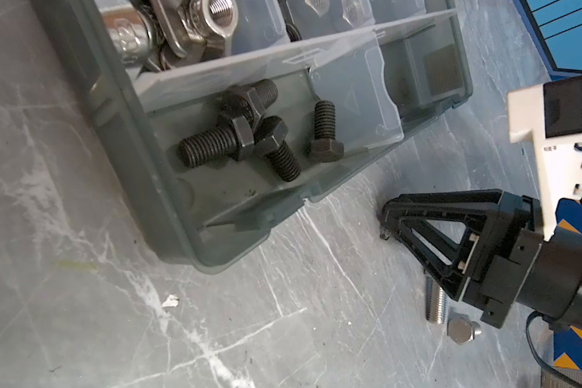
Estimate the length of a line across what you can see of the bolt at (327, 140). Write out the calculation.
True size ≈ 3.7 cm
Endpoints: (325, 162), (332, 102)
Apparent size = √((332 - 325)² + (162 - 102)²) = 60 px
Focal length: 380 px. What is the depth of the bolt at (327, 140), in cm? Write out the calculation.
Distance from the camera = focal length · true size / apparent size = 380 · 3.7 / 60 = 23.4 cm
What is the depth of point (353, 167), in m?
0.22
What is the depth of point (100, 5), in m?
0.14
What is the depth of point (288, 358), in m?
0.23
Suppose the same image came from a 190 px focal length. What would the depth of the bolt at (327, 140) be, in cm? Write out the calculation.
Distance from the camera = focal length · true size / apparent size = 190 · 3.7 / 60 = 11.7 cm
